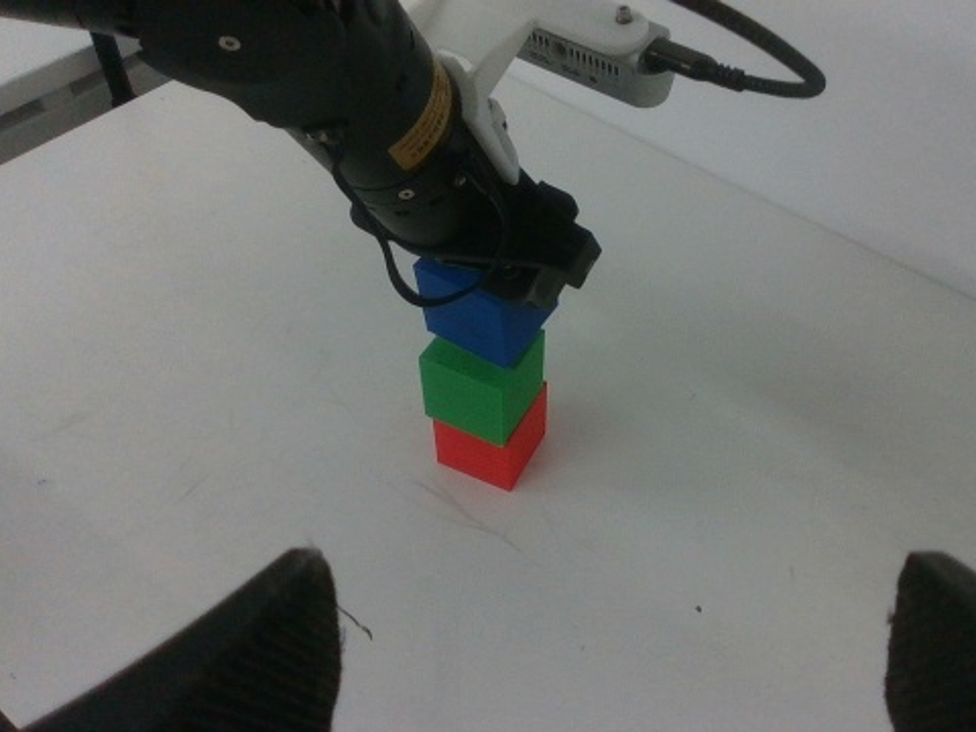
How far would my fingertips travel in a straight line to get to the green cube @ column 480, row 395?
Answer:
376 mm from the fingertips.
